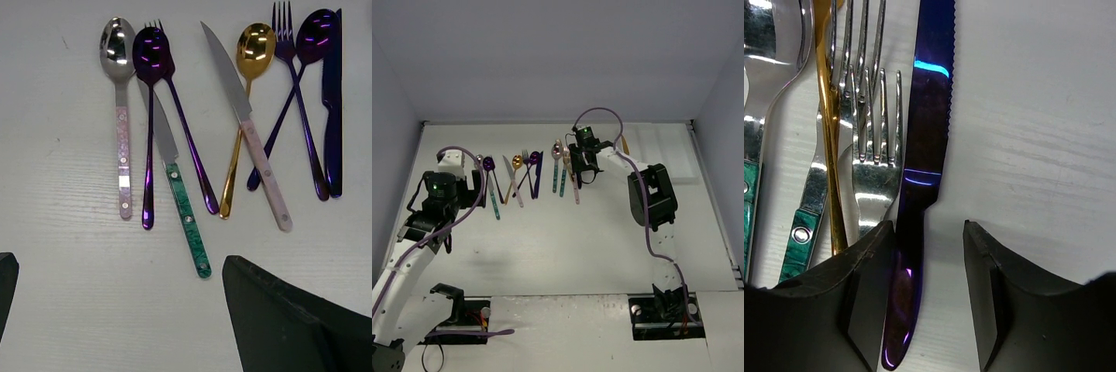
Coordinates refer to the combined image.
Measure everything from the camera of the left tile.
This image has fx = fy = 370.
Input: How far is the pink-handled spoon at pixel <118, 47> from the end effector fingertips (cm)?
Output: I estimate 29.5cm.
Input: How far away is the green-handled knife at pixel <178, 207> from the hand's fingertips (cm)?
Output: Approximately 21.2cm.
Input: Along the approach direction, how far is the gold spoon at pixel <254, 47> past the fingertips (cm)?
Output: Estimated 28.5cm.
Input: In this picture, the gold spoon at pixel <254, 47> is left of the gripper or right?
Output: From what I can see, right.
